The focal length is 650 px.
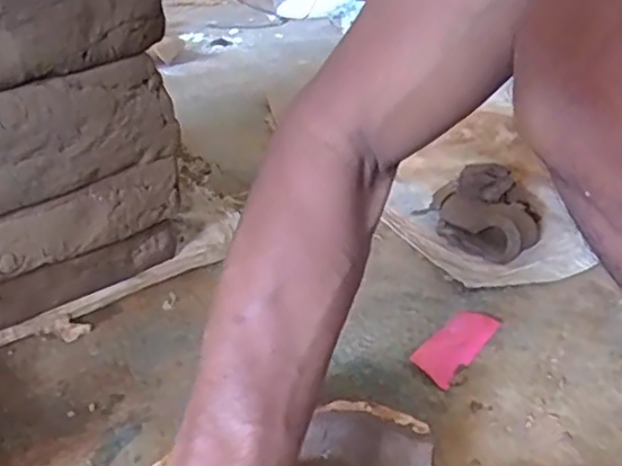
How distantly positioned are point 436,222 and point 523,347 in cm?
23.7

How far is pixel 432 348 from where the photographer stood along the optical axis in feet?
2.029

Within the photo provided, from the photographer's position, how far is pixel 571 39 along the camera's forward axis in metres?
0.186

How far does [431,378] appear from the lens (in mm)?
585

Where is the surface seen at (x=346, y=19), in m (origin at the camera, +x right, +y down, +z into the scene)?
(0.089, -0.536, 1.633)

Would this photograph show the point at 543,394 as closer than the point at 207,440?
No

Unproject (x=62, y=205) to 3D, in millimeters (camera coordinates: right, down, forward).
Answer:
(-234, -26, 611)

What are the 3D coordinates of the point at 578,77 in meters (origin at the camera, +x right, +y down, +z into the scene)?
(0.078, -0.045, 0.189)

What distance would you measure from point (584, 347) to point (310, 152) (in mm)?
403

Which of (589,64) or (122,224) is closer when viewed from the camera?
(589,64)

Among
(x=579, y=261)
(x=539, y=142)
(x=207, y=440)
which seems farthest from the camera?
(x=579, y=261)

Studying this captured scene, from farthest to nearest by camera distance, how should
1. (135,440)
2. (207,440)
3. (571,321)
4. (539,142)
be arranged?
(571,321)
(135,440)
(207,440)
(539,142)

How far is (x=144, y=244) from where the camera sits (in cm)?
72.3

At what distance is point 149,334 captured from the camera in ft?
2.146

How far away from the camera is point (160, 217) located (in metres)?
0.700

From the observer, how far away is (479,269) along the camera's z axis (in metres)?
0.722

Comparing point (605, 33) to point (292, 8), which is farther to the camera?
point (292, 8)

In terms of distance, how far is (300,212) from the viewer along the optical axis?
0.337m

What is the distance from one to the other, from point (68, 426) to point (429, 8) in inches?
17.65

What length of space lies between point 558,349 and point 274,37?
4.042 feet

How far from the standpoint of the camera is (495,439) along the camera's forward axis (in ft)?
1.738

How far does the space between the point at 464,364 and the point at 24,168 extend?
0.432 meters

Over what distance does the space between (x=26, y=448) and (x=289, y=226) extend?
13.35 inches
